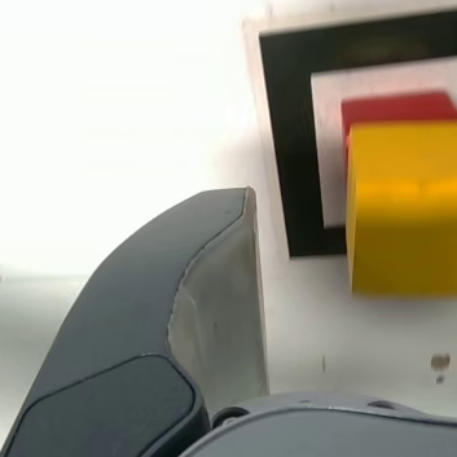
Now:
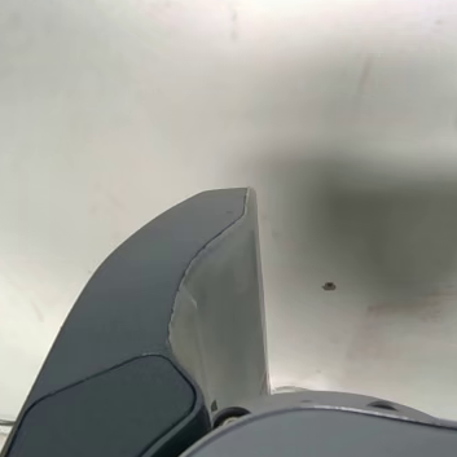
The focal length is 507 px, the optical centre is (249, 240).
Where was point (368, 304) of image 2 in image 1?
out of view
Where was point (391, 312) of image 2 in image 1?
out of view
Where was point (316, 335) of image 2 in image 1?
out of view
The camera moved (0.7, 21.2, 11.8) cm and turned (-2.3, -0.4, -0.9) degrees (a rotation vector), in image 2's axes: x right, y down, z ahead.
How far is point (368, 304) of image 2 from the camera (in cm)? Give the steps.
Match in image 1: out of view, so can't triangulate
Depth by eye ≈ 30.9 cm
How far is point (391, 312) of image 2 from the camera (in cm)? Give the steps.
Match in image 1: out of view, so can't triangulate
Depth by eye ≈ 31.1 cm
